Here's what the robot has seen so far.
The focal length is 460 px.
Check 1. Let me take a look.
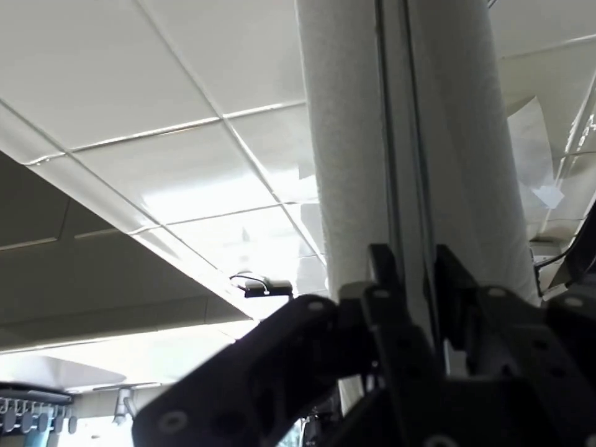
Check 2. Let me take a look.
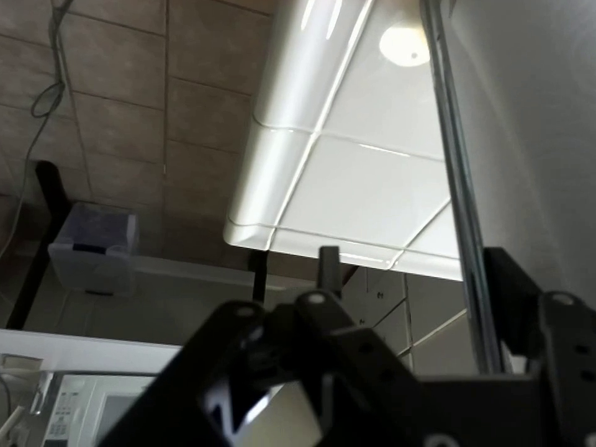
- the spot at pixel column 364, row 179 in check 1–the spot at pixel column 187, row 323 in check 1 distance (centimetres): 80.2
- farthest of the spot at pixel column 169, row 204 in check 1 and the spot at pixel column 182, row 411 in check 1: spot at pixel column 169, row 204 in check 1
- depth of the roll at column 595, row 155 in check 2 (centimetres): 15.1
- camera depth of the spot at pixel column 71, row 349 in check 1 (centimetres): 105.0
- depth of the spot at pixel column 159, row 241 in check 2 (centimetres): 226.0
